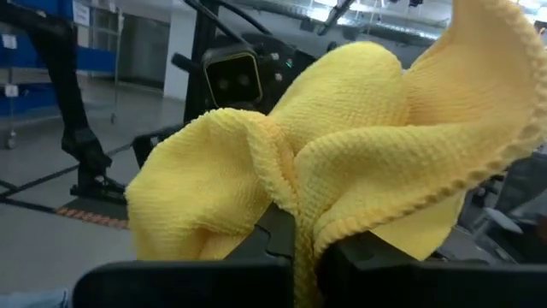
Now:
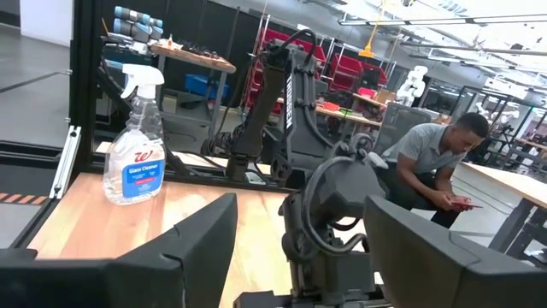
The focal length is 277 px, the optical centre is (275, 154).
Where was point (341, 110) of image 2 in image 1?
hidden
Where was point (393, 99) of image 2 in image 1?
hidden
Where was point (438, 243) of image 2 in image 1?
on the gripper
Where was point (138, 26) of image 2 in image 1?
hidden
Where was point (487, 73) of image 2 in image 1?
out of view
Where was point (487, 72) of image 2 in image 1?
out of view
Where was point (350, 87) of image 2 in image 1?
hidden
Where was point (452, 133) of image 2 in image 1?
out of view
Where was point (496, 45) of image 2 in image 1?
out of view
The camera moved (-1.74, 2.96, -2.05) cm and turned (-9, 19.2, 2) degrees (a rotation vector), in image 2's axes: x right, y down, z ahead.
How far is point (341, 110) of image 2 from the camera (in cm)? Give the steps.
Same point in image 1: hidden, so can't triangulate
Depth by eye ≈ 339.7 cm
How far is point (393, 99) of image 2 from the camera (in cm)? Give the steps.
Same point in image 1: hidden, so can't triangulate
Depth by eye ≈ 377.6 cm
